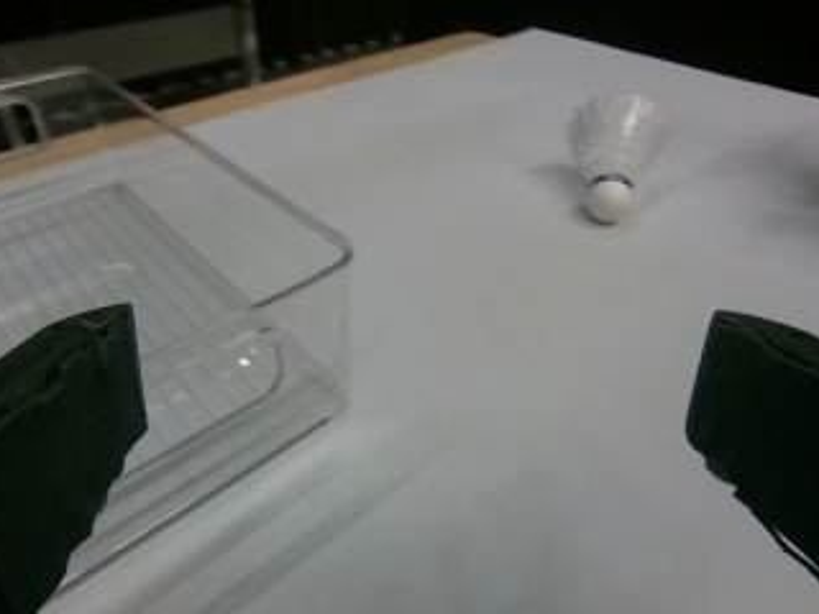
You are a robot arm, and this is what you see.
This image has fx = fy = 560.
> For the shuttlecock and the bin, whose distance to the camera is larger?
shuttlecock
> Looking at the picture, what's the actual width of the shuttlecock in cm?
4.7
